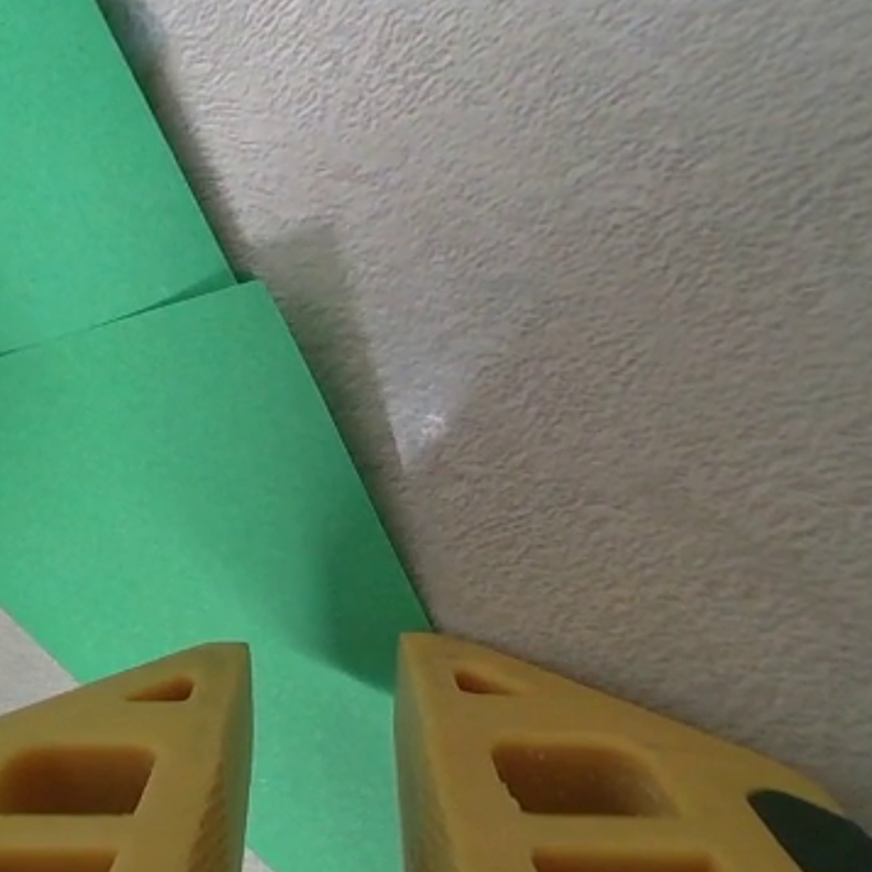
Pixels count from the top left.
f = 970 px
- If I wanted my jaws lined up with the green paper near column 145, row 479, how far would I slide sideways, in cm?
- It comes to 2.1 centimeters to the left.
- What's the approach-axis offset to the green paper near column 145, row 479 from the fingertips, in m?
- Roughly 0.022 meters.
